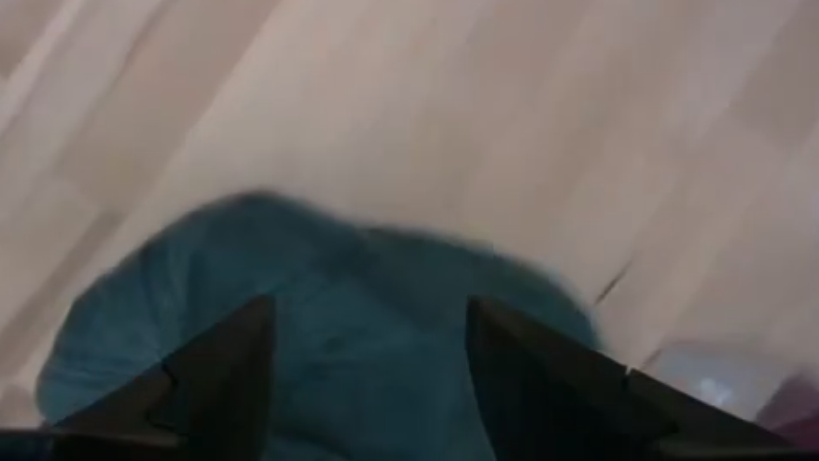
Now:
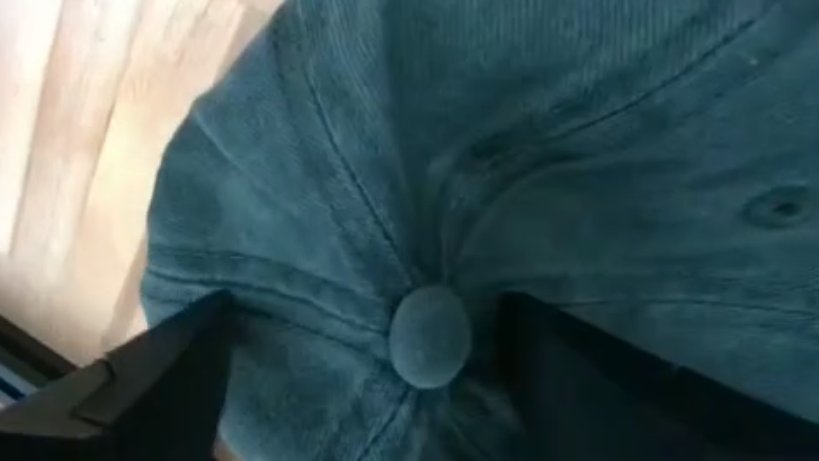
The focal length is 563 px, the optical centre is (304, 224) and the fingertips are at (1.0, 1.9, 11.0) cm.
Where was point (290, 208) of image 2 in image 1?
[133, 333]
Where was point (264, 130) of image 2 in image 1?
[127, 300]
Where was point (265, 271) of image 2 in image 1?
[110, 363]
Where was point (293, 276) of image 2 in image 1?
[125, 364]
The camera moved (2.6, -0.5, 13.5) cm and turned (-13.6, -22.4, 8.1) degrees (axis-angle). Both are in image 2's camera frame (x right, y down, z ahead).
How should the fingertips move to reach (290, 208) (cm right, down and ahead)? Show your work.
Same point in image 1: (133, 333)
Lens distortion: small
Corrected for the turn = (133, 333) rotated by (13.6, 22.4, -8.1) degrees = (366, 202)
Shift in x = 366 - 290 = 76 px
Pixels from centre = 366 - 304 = 62 px
Depth = (focal length · move right - pixels from centre · move ahead) / shift = (563 · 2.6 - 62 · 13.5) / 76 = (1463.8 - 837) / 76 = 626.8 / 76 = 8.2 cm
Right of the camera = (x - centre x) · depth / focal length = (290 - 304) · 8.2 / 563 = -0.2 cm
Down from the camera = (y - centre y) · depth / focal length = (208 - 224) · 8.2 / 563 = -0.2 cm
Offset = (right, down, depth) - fingertips = (-0.2, -0.2, 8.2) - (1.0, 1.9, 11.0) = (-1.2, -2.1, -2.8) cm
Between the fingers? no
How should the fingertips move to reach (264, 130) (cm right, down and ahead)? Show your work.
Same point in image 1: (127, 300)
Lens distortion: small
Corrected for the turn = (127, 300) rotated by (13.6, 22.4, -8.1) degrees = (356, 172)
Shift in x = 356 - 264 = 92 px
Pixels from centre = 356 - 304 = 52 px
Depth = (focal length · move right - pixels from centre · move ahead) / shift = (563 · 2.6 - 52 · 13.5) / 92 = (1463.8 - 702) / 92 = 761.8 / 92 = 8.3 cm
Right of the camera = (x - centre x) · depth / focal length = (264 - 304) · 8.3 / 563 = -0.6 cm
Down from the camera = (y - centre y) · depth / focal length = (130 - 224) · 8.3 / 563 = -1.4 cm
Offset = (right, down, depth) - fingertips = (-0.6, -1.4, 8.3) - (1.0, 1.9, 11.0) = (-1.6, -3.3, -2.7) cm
Between the fingers? no
